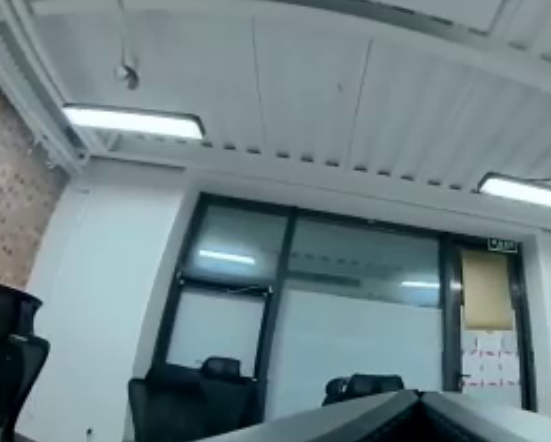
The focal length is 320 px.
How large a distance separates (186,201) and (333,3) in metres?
2.14

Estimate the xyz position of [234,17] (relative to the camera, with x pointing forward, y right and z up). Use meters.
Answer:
(1.910, -0.332, 1.238)

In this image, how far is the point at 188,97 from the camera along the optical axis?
2.64 meters

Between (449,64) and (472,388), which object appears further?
(472,388)

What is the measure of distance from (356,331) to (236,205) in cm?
169.8

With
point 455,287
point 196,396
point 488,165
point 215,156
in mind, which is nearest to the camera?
point 196,396

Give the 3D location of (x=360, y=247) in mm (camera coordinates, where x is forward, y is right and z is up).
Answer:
(3017, 808, -255)

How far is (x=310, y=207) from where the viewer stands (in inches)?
125.62

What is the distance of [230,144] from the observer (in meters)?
3.04

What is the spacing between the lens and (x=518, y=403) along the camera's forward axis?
202.7 centimetres

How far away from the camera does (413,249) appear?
294.6 centimetres

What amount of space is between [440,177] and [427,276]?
3.259ft

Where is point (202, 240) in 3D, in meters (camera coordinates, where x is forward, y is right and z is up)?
(3.215, -0.694, -0.185)

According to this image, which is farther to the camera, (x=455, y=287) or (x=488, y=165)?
(x=455, y=287)

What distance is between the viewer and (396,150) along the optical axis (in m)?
2.50

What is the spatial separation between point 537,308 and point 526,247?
71.5 cm

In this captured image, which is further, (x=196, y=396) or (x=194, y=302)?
(x=194, y=302)

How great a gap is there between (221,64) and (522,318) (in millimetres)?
3493

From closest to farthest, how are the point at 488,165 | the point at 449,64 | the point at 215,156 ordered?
1. the point at 449,64
2. the point at 488,165
3. the point at 215,156

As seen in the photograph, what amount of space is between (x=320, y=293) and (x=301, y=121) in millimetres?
1496

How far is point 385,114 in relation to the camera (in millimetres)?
2213

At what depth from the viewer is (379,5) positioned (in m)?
1.50

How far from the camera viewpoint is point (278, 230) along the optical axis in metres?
3.18
